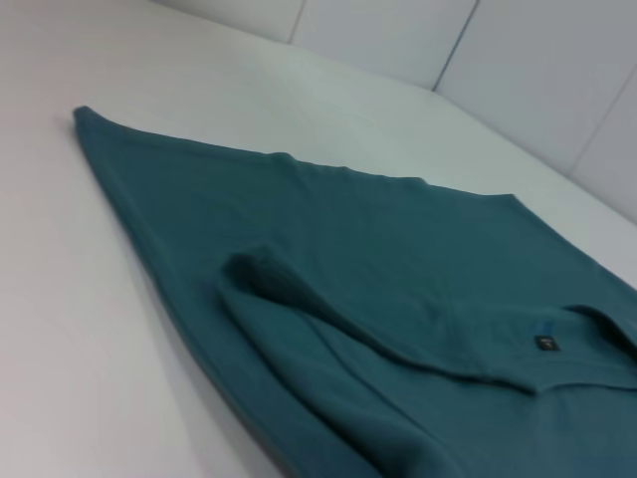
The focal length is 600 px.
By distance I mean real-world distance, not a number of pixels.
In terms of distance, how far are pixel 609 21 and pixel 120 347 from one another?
1.067 metres

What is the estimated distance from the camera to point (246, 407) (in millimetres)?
264

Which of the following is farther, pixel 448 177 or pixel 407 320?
pixel 448 177

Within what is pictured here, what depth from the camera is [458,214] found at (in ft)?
2.064

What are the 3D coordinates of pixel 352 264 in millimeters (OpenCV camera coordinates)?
(29, 15, 425)

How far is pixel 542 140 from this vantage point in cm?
113.5

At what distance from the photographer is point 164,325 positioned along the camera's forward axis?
0.292 metres

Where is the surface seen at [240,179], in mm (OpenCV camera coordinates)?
(-57, -50, 479)

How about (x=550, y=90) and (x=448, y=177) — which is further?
(x=550, y=90)

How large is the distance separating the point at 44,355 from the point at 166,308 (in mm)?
70

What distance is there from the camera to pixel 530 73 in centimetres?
116.5

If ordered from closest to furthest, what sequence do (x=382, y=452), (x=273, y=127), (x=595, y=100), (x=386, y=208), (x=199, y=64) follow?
(x=382, y=452) → (x=386, y=208) → (x=273, y=127) → (x=199, y=64) → (x=595, y=100)

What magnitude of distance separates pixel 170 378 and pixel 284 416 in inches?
2.07

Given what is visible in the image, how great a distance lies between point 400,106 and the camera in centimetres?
104.4

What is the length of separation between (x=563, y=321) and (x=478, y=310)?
9.0 centimetres

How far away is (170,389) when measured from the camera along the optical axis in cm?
25.7

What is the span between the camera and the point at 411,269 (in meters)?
0.459

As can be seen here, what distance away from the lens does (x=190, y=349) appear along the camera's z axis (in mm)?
287

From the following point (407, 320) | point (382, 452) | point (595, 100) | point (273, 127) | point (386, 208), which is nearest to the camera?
point (382, 452)

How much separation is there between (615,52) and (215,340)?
99.8 centimetres

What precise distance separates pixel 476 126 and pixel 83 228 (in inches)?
38.33

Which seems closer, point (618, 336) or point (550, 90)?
point (618, 336)

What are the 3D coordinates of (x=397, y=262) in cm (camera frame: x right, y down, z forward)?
(6.5, 1.5, 46.0)
